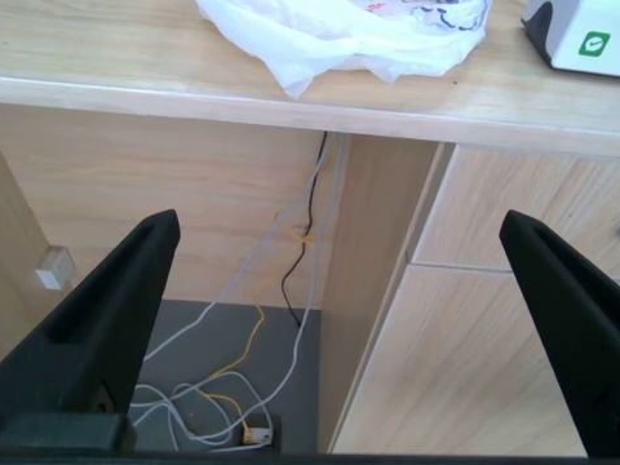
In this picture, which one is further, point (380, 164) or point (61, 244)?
point (61, 244)

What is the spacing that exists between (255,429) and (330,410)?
30.3 cm

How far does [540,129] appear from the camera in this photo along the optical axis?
11.00 inches

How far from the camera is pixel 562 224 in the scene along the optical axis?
0.336 m

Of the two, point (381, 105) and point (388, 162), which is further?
point (388, 162)

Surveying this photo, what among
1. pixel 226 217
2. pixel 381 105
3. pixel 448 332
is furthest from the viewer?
pixel 226 217

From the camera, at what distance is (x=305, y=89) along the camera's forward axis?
0.265m

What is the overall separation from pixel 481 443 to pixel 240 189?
2.259ft

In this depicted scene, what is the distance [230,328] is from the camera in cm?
122.2

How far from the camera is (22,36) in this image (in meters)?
0.315

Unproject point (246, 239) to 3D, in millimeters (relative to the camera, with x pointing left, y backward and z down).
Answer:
(162, -1086, 21)

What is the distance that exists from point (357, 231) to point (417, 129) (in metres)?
0.414

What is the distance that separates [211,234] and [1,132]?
1.581 ft

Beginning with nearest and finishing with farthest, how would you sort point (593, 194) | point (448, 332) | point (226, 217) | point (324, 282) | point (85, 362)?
point (85, 362)
point (593, 194)
point (448, 332)
point (226, 217)
point (324, 282)

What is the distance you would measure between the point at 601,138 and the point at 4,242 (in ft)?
3.593

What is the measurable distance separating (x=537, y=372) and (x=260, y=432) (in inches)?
29.07

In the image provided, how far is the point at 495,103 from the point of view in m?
0.297

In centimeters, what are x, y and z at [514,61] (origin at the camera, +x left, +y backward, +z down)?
(-16.7, -35.0, -14.0)

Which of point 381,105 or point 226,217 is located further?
point 226,217

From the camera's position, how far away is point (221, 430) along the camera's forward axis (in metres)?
1.049

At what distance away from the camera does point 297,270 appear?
1.152 m

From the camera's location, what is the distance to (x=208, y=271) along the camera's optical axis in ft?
3.873

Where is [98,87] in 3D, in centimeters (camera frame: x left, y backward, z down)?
(12.7, -25.8, -8.7)
